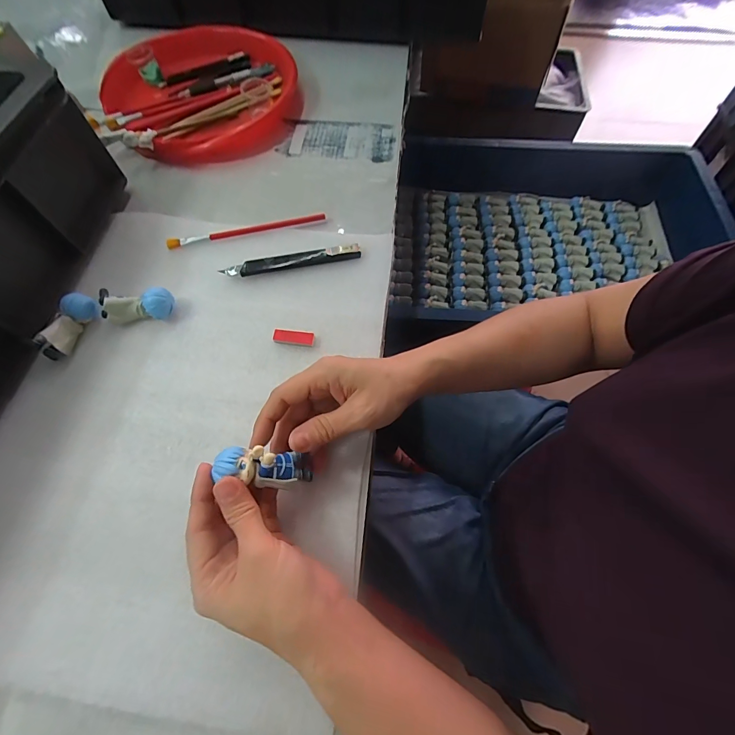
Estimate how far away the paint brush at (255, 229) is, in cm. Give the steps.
Opposite edges: (166, 244), (326, 217)
Real span across the view ~ 17.4 cm
Apparent span = sqrt((326 - 166)**2 + (244 - 217)**2) = 162 px
Focal length ~ 370 px
Distance = focal length * real span / apparent span = 370 * 17.4 / 162 = 39.7 cm
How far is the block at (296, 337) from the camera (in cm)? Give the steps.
Opposite edges: (272, 335), (314, 339)
Real span across the view ~ 3.8 cm
Apparent span = sqrt((314 - 272)**2 + (339 - 335)**2) = 42 px
Distance = focal length * real span / apparent span = 370 * 3.8 / 42 = 33.5 cm
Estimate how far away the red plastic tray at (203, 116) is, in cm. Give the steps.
Opposite edges: (98, 95), (301, 95)
Real span across the view ~ 26.9 cm
Apparent span = 301 - 98 = 203 px
Distance = focal length * real span / apparent span = 370 * 26.9 / 203 = 49.0 cm
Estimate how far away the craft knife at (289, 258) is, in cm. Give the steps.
Opposite edges: (221, 273), (360, 249)
Real span across the view ~ 14.2 cm
Apparent span = sqrt((360 - 221)**2 + (273 - 249)**2) = 141 px
Distance = focal length * real span / apparent span = 370 * 14.2 / 141 = 37.3 cm
